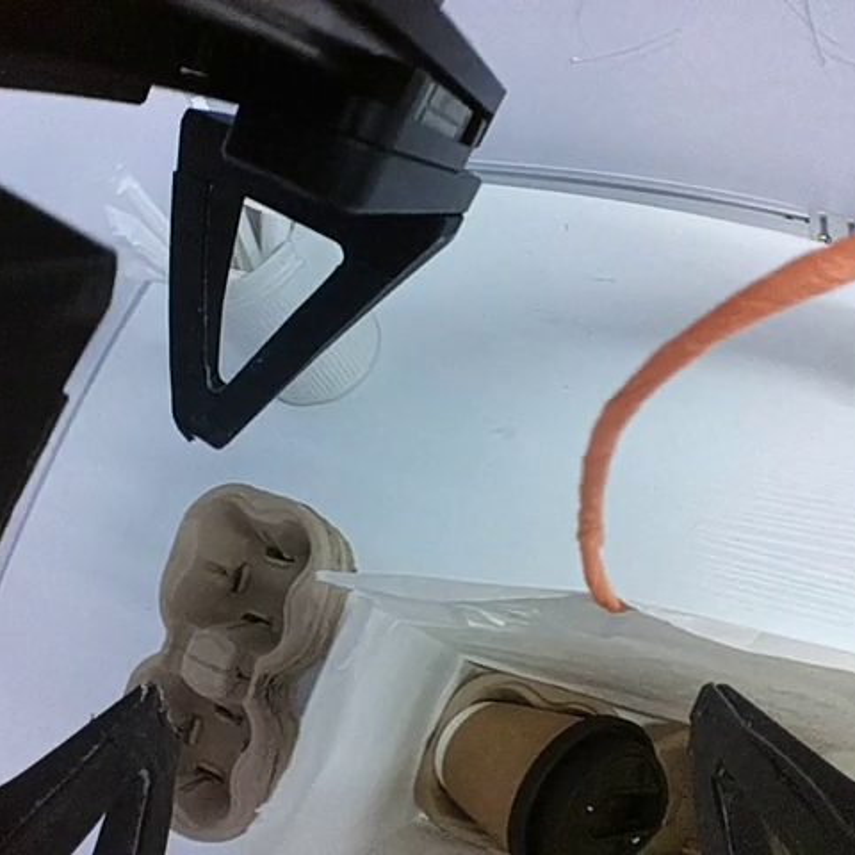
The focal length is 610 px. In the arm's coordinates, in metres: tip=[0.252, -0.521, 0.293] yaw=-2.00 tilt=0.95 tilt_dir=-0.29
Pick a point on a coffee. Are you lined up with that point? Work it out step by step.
Coffee: at (499, 757)
Spot straight below the gripper: (519, 722)
Gap right in the picture: about -0.009 m
Gap up in the picture: about -0.017 m
Picture right, in the arm's axes = (cos(yaw), sin(yaw)) = (cos(-2.00), sin(-2.00)) = (-0.416, -0.909)
Picture up, in the arm's axes = (-sin(yaw), cos(yaw)) = (0.909, -0.416)
Move = gap right * picture right + gap up * picture up = -0.009 * (-0.416, -0.909) + (-0.017) * (0.909, -0.416) = (-0.012, 0.015) m
New position = tip + move = (0.252, -0.521) + (-0.012, 0.015) = (0.240, -0.506) m
Length of the move = sqrt((-0.012)^2 + 0.015^2) = 0.019 m
Lined up (within 0.02 m)? 0.019 < 0.02, so yes
